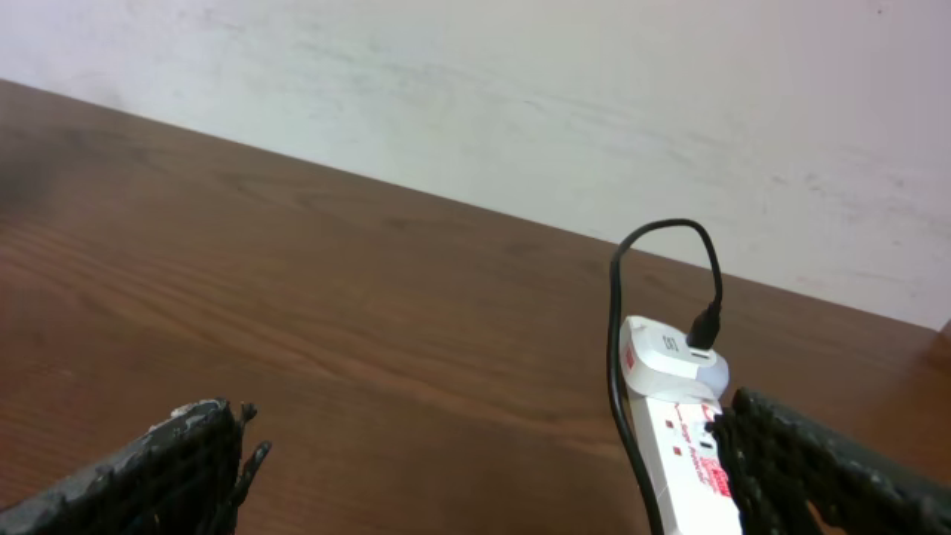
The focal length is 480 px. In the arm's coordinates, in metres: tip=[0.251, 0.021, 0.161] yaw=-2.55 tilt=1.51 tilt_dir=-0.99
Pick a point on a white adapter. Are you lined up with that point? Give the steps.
White adapter: at (664, 354)
Where the gripper would land if lowered vertically: below the image
Gap right in the image ~ 0.156 m
Gap up in the image ~ 0.198 m
Image right, in the arm's axes = (cos(yaw), sin(yaw)) = (cos(-2.55), sin(-2.55)) = (-0.830, -0.558)
Image up, in the arm's axes = (-sin(yaw), cos(yaw)) = (0.558, -0.830)
Move = gap right * image right + gap up * image up = 0.156 * (-0.830, -0.558) + 0.198 * (0.558, -0.830) = (-0.019, -0.251) m
Target = tip + move = (0.251, 0.021) + (-0.019, -0.251) = (0.232, -0.230) m
Distance to move = sqrt((-0.019)**2 + (-0.251)**2) = 0.252 m
Lined up (within 0.02 m)? 0.252 >= 0.02, so no
